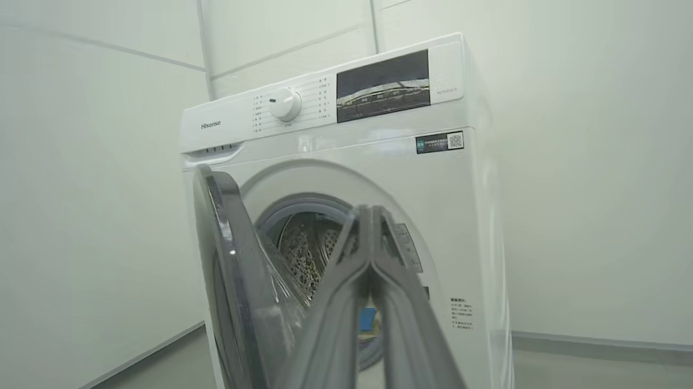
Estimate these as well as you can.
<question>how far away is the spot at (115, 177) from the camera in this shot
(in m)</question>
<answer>1.131 m.</answer>
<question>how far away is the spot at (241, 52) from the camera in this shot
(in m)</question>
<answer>1.427 m.</answer>
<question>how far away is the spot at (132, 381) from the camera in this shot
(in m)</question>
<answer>1.161 m.</answer>
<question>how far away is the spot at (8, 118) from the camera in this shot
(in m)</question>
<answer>0.897 m.</answer>
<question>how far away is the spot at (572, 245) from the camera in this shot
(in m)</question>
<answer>0.927 m.</answer>
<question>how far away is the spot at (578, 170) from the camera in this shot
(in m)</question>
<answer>0.912 m.</answer>
